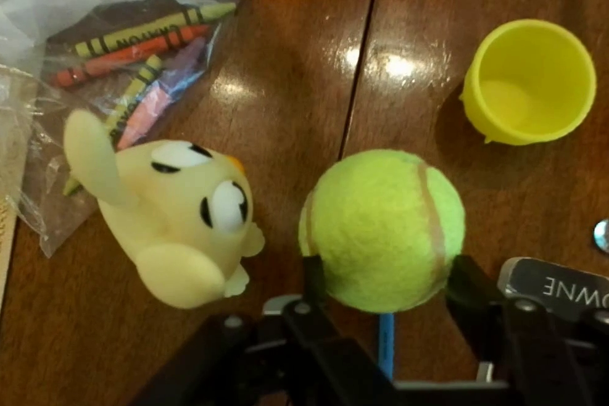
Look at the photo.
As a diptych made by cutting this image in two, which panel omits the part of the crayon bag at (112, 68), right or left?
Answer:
right
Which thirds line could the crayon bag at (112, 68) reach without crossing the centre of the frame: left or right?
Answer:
left
